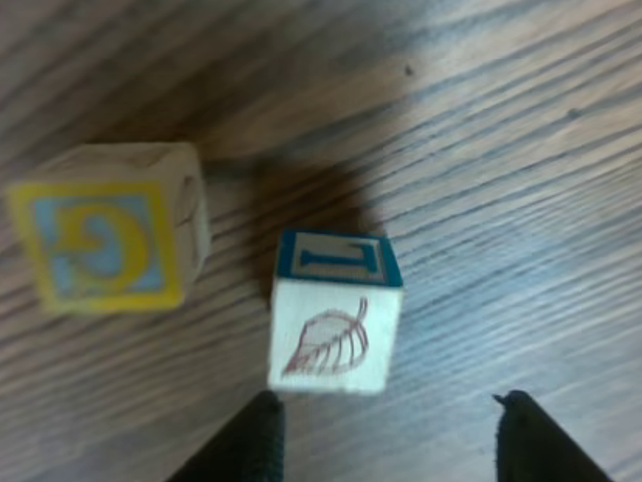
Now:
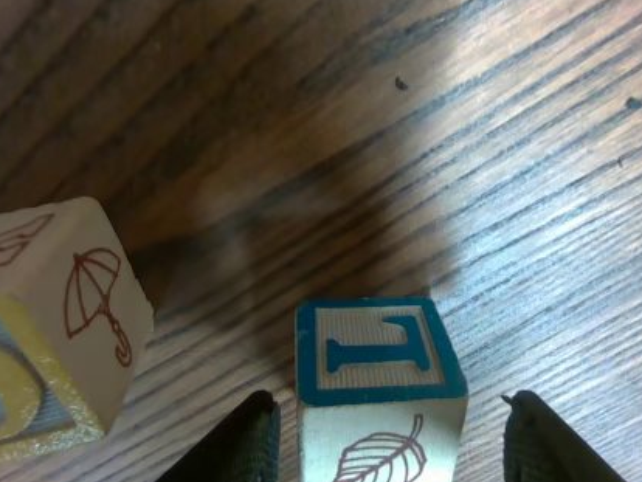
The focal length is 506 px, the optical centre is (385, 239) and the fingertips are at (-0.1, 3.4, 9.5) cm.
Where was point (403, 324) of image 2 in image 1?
[362, 248]
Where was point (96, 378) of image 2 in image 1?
[179, 265]
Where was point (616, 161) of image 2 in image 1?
[559, 156]
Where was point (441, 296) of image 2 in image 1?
[417, 245]
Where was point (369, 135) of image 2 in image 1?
[380, 104]
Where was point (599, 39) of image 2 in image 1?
[552, 61]
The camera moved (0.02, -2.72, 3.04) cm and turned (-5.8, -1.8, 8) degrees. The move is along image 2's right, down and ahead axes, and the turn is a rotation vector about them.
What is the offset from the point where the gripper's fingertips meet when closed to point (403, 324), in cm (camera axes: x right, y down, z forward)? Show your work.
Same point in image 1: (362, 248)
Lens distortion: small
Corrected for the turn = (362, 248) rotated by (5.8, 1.8, -8) degrees = (376, 199)
Shift in y = 199 - 324 = -125 px
Pixels from centre = 199 - 239 = -40 px
Depth = (focal length * move down - pixels from centre * move ahead) / shift = (506 * (-2.72) - (-40) * 3.04) / (-125) = (-1376.32 - (-121.6)) / (-125) = -1254.72 / (-125) = 10.0 cm
Right of the camera = (x - centre x) * depth / focal length = (403 - 385) * 10.0 / 506 = 0.4 cm
Down from the camera = (y - centre y) * depth / focal length = (324 - 239) * 10.0 / 506 = 1.7 cm
From the fingertips = (right, down, depth) - fingertips = (0.4, 1.7, 10.0) - (-0.1, 3.4, 9.5) = (0.5, -1.7, 0.5) cm
Is that point where the fingertips would close? maybe
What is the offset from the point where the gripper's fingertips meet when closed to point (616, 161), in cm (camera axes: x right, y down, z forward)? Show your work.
Same point in image 1: (559, 156)
Lens distortion: small
Corrected for the turn = (559, 156) rotated by (5.8, 1.8, -8) degrees = (564, 76)
Shift in y = 76 - 161 = -85 px
Pixels from centre = 76 - 239 = -163 px
Depth = (focal length * move down - pixels from centre * move ahead) / shift = (506 * (-2.72) - (-163) * 3.04) / (-85) = (-1376.32 - (-495.52)) / (-85) = -880.8 / (-85) = 10.4 cm
Right of the camera = (x - centre x) * depth / focal length = (616 - 385) * 10.4 / 506 = 4.7 cm
Down from the camera = (y - centre y) * depth / focal length = (161 - 239) * 10.4 / 506 = -1.6 cm
From the fingertips = (right, down, depth) - fingertips = (4.7, -1.6, 10.4) - (-0.1, 3.4, 9.5) = (4.8, -5.0, 0.9) cm
Is that point where the fingertips would close? no
